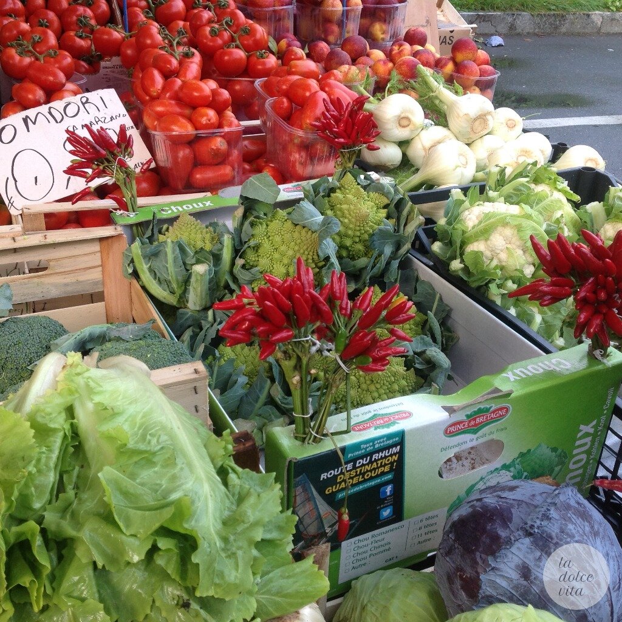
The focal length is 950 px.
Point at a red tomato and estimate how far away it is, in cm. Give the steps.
Position in the image: (211, 177)
Opposite edges: (189, 180), (233, 174)
Apparent span = sqrt((233 - 189)^2 + (180 - 174)^2) = 44 px
Real span ≈ 7.5 cm
Depth = focal length * real span / apparent span = 950 * 7.5 / 44 = 161.9 cm
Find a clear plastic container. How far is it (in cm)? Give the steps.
Position in the image: (199, 158)
Opposite edges: (153, 156), (241, 160)
Apparent span = sqrt((241 - 153)^2 + (160 - 156)^2) = 88 px
Real span ≈ 15.0 cm
Depth = focal length * real span / apparent span = 950 * 15.0 / 88 = 161.9 cm
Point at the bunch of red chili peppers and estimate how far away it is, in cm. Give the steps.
Position in the image: (105, 163)
Opposite edges: (70, 129), (137, 206)
Apparent span = sqrt((137 - 70)^2 + (206 - 129)^2) = 102 px
Real span ≈ 14.0 cm
Depth = focal length * real span / apparent span = 950 * 14.0 / 102 = 130.4 cm
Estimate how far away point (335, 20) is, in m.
2.01
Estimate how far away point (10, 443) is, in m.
0.87
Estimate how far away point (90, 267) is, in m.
1.32
